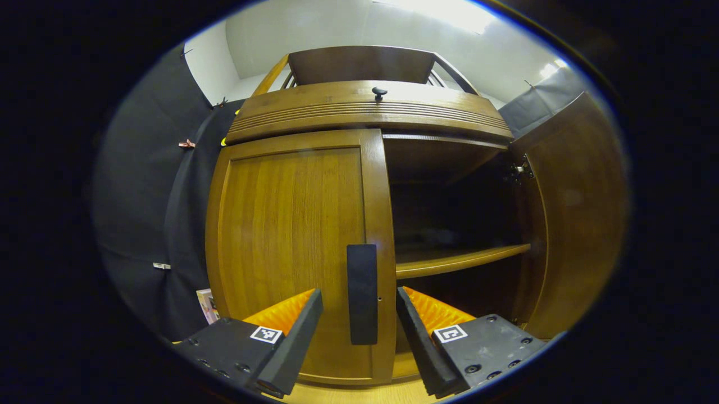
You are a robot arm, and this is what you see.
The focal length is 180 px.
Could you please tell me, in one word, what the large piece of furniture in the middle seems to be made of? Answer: Wood
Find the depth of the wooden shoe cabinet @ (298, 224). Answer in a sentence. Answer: The depth of the wooden shoe cabinet @ (298, 224) is 21.4 cm.
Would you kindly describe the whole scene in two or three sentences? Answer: A brown cabinet stands in front of the camera, with its left door closed and its right door swung open to show a shelf inside. Two gripper fingers with orange parts and black-and-white markers reach in from the bottom of the view. Dark fabric hangs on the left, and a pale wall or ceiling with bright lights is visible at the top.
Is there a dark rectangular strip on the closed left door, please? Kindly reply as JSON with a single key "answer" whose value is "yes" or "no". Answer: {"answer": "yes"}
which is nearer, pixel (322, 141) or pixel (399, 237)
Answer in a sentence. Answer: Of pixel (322, 141) and pixel (399, 237), the lower depth value goes to pixel (322, 141).
